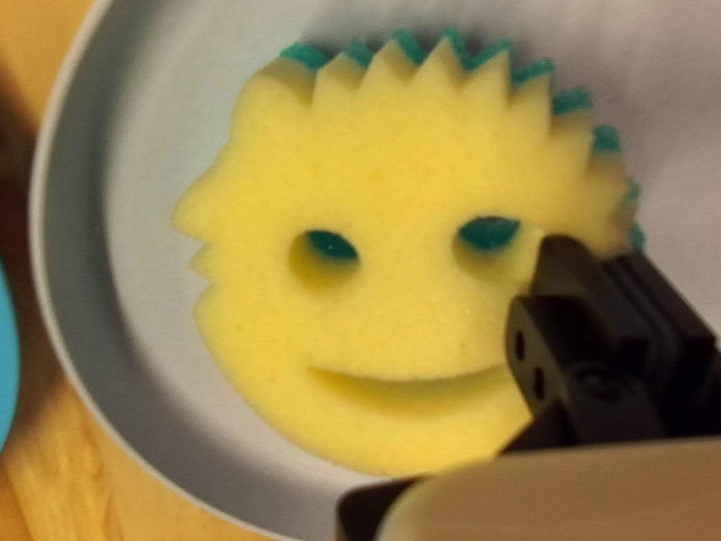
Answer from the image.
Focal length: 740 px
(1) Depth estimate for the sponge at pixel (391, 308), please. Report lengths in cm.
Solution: 16.4 cm.
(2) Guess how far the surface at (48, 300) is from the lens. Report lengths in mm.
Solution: 184 mm.
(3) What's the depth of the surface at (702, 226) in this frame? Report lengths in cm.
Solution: 23.3 cm.
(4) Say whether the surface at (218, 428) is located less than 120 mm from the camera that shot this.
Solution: No.
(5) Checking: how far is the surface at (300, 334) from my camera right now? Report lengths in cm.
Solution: 16.9 cm.
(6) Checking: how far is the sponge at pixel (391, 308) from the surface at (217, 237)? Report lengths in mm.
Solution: 42 mm.
